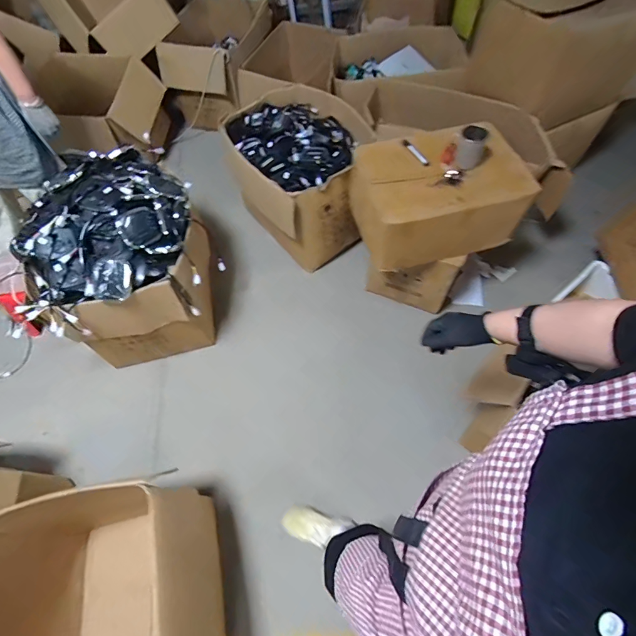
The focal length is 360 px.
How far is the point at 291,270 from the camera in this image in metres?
1.683

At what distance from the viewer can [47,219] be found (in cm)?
107.5

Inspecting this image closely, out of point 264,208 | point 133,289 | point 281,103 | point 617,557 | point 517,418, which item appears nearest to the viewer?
point 617,557

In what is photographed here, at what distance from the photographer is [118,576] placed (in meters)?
1.219

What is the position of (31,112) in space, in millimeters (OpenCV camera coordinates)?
(-964, -692, 1218)

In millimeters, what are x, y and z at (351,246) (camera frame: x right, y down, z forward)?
(141, -303, 1531)

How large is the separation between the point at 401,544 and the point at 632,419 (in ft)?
1.236

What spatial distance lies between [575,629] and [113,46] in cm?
236.1

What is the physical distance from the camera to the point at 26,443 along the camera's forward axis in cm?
139.4

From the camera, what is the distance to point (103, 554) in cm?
120.8

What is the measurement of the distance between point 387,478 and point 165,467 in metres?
0.969

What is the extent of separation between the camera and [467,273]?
1.601m

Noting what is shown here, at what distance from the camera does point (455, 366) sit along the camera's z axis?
65.14 inches

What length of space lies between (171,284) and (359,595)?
93.7 cm

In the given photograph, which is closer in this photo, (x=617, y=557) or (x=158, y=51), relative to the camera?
(x=617, y=557)

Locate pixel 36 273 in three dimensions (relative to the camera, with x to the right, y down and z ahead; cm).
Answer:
(-87.8, -13.9, 113.6)

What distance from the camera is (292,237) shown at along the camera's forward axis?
1.433 metres

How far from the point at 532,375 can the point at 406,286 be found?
36.42 inches

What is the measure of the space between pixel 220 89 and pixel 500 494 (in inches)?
80.37

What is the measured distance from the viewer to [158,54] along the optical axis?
172.7 centimetres

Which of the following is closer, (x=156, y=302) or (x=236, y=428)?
(x=156, y=302)

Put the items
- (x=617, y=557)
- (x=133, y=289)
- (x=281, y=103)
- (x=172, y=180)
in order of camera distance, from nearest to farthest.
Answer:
(x=617, y=557), (x=133, y=289), (x=172, y=180), (x=281, y=103)

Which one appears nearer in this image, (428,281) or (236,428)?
(428,281)
